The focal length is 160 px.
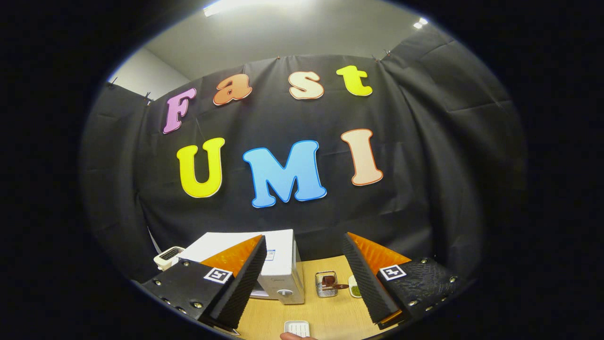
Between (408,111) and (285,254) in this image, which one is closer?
(285,254)

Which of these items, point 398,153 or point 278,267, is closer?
point 278,267

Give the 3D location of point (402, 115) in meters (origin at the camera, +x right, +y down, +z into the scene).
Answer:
(0.579, -0.381, 0.678)

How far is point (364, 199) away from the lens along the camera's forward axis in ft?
2.28

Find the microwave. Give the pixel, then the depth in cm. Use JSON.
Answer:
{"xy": [281, 269], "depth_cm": 30.6}

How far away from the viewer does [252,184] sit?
0.66 meters

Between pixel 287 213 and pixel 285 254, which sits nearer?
pixel 285 254

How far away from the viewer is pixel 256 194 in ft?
2.20

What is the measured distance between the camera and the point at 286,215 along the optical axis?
0.68m

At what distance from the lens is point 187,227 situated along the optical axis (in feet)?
1.94

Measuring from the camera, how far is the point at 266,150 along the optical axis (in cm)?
67.6

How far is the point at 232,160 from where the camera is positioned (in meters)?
0.65

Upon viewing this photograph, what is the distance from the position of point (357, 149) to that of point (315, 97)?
37.8 cm

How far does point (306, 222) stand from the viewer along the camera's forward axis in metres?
0.68

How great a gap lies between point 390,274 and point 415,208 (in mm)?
844

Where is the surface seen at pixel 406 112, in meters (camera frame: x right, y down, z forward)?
(0.612, -0.405, 0.666)

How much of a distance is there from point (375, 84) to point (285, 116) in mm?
624

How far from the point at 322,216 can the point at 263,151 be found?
438mm
